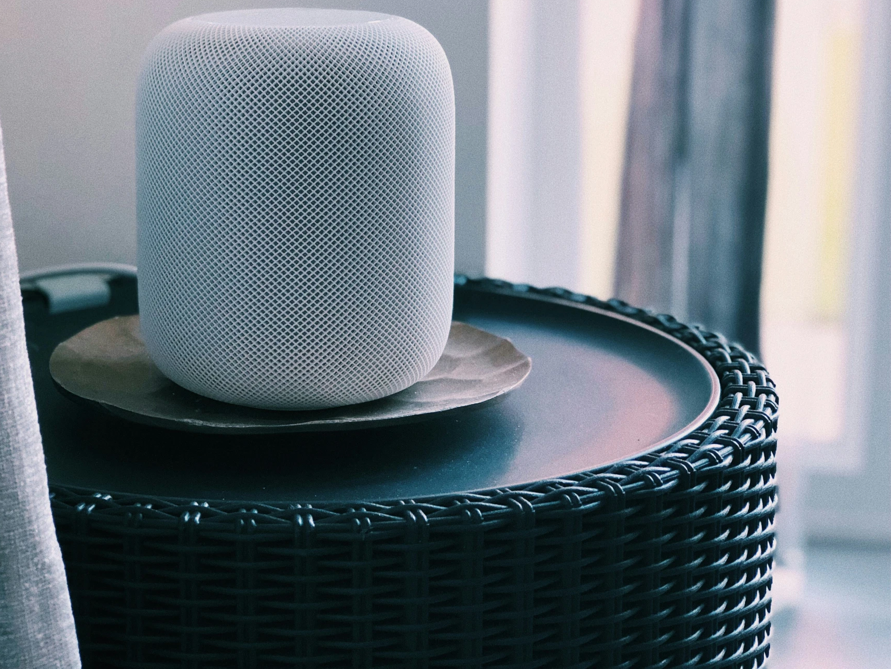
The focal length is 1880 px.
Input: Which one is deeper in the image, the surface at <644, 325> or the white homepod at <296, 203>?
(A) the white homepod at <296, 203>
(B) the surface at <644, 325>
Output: (B) the surface at <644, 325>
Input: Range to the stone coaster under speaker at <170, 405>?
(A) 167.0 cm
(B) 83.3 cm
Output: (B) 83.3 cm
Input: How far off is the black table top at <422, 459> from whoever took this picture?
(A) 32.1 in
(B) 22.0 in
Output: (A) 32.1 in
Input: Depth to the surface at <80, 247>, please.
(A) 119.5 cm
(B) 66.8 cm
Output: (A) 119.5 cm
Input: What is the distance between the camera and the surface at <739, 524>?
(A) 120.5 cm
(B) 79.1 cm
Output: (B) 79.1 cm
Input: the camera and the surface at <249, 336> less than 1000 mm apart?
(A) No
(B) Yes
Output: (B) Yes
